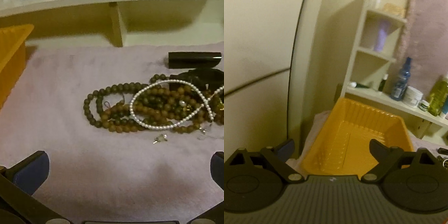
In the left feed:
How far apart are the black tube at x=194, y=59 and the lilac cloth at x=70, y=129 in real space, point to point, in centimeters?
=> About 19.5 cm.
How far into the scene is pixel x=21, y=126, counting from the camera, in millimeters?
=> About 316 mm.
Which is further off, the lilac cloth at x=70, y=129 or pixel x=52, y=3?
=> Pixel x=52, y=3.
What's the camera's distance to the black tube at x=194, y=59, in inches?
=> About 13.1 in.
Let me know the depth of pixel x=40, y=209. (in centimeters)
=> About 6.6 cm.
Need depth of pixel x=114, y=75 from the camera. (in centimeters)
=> About 35.6 cm.
